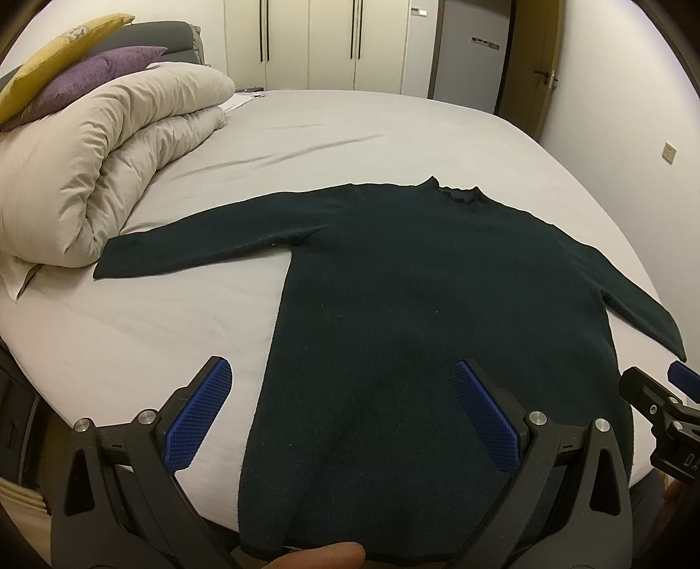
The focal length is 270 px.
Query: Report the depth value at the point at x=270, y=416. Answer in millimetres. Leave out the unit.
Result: 215
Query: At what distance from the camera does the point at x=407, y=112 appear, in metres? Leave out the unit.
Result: 1.013
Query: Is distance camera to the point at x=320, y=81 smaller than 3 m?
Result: Yes
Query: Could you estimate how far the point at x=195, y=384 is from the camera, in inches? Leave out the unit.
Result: 3.3
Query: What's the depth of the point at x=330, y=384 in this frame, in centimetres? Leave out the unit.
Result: 23.8
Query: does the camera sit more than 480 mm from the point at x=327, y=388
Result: No
